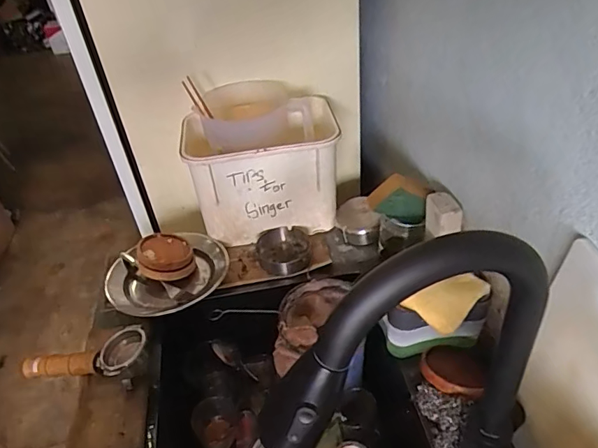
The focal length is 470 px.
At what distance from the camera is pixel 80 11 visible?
0.79 metres

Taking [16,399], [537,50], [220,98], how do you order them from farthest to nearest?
[16,399] > [220,98] > [537,50]

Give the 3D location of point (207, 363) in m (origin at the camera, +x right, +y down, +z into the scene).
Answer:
(-0.178, 0.272, 0.915)

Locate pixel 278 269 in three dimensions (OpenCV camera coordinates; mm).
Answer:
(-37, 81, 833)

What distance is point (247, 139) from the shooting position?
0.87 meters

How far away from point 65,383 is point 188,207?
1.22 metres

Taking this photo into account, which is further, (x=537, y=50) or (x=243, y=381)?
(x=243, y=381)

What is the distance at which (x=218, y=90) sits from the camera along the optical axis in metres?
0.90

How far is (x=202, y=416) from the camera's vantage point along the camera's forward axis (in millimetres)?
812

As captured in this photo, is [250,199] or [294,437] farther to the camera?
[250,199]

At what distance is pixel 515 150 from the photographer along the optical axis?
1.771ft

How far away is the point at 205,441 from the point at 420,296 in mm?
463

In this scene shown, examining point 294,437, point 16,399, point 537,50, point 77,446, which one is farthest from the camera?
point 16,399

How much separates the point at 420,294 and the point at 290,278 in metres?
0.27

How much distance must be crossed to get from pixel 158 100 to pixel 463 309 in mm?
662

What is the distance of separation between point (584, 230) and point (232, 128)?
0.57 m

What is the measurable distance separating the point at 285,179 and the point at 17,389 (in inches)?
64.99

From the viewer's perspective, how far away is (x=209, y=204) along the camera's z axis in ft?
2.77

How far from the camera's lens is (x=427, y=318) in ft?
2.03

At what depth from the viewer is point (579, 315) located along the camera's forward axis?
1.491 feet

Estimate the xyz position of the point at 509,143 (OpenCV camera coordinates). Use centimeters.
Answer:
(23.7, -9.1, 54.4)

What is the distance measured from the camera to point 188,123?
91.1 centimetres
